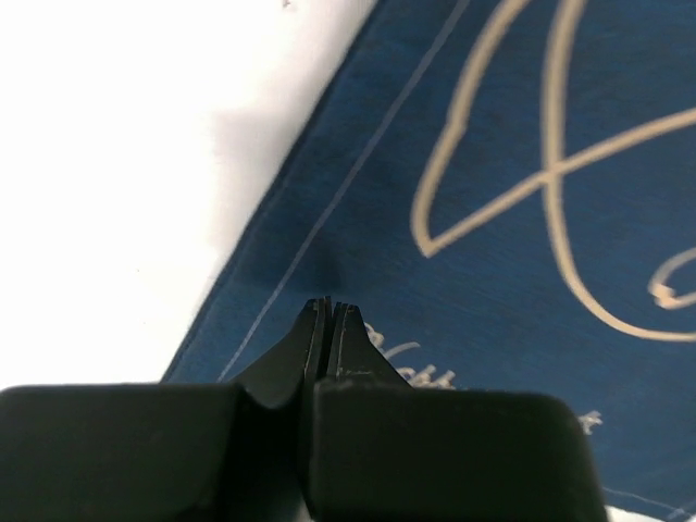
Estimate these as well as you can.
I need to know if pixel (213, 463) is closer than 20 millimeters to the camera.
No.
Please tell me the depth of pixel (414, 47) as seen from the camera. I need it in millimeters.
About 109 millimeters.
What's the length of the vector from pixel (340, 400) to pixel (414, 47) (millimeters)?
About 102 millimeters.
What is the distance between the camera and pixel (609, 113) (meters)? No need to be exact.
About 0.13 meters.
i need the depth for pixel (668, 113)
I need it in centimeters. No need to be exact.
About 13 centimeters.
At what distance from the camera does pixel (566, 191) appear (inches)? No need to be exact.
About 6 inches.
